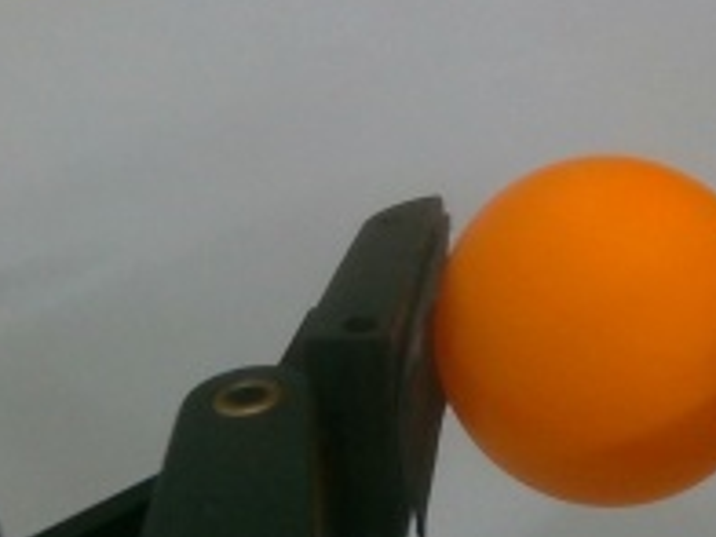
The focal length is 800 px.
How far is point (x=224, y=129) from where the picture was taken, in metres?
0.262 meters
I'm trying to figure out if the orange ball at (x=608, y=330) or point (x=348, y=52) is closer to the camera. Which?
the orange ball at (x=608, y=330)
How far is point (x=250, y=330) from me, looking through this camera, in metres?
0.225 meters
